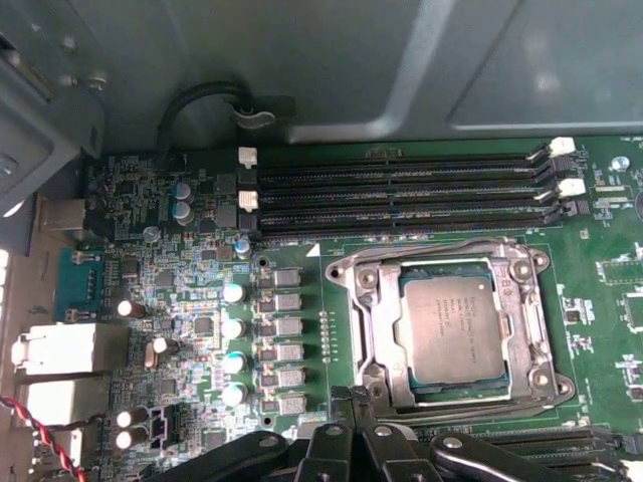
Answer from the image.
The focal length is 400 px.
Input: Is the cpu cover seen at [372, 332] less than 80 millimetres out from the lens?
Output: no
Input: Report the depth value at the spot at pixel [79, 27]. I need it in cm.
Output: roughly 11.7 centimetres
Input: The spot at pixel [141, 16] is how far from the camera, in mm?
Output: roughly 118 millimetres
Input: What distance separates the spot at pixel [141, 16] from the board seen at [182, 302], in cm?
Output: roughly 10.8 centimetres
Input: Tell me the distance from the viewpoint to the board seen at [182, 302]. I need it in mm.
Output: roughly 172 millimetres
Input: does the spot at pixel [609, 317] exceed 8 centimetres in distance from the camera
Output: yes
